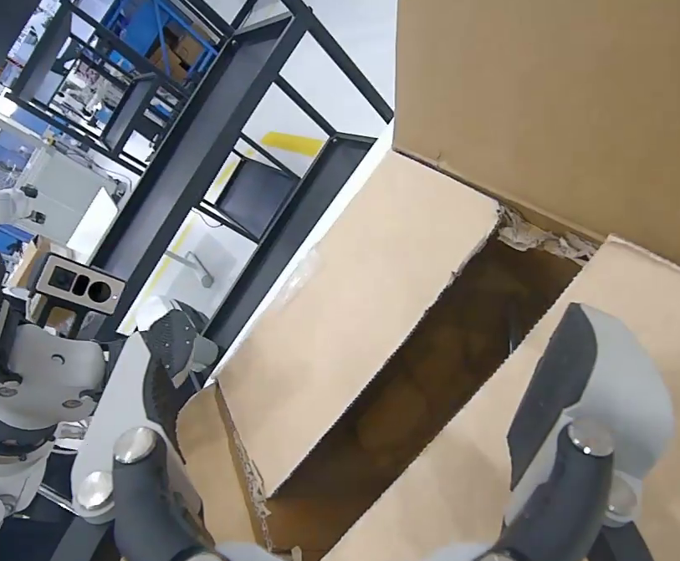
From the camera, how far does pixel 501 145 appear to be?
20.0 cm

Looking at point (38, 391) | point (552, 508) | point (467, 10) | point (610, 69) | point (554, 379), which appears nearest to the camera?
point (552, 508)

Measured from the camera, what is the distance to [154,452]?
7.7 centimetres

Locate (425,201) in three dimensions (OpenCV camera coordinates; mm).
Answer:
(53, -46, 251)

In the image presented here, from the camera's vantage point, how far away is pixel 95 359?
28.6cm

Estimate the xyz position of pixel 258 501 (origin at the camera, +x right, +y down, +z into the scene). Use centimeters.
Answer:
(-5.0, 13.8, 24.7)

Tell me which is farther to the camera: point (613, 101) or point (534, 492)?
point (613, 101)

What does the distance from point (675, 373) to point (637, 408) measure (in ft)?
0.27

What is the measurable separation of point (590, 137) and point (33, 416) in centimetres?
35.1

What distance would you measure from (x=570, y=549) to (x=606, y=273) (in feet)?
0.43

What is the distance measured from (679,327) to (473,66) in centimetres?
15.2

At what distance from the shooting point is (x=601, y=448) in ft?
0.21

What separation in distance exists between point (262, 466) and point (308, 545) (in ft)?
0.18

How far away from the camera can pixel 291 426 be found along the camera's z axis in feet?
0.84

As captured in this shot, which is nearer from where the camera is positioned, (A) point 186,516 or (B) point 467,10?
(A) point 186,516

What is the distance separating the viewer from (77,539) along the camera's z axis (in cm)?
7.3

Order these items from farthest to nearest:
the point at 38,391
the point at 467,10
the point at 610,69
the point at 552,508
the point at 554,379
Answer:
the point at 38,391
the point at 467,10
the point at 610,69
the point at 554,379
the point at 552,508

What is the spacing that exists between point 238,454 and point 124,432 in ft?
0.72

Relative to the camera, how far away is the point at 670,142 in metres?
0.13

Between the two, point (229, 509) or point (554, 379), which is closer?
point (554, 379)

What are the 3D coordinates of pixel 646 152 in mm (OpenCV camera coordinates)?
(111, -46, 136)

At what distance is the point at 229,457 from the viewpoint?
276 mm

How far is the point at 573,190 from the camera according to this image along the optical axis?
17.0cm
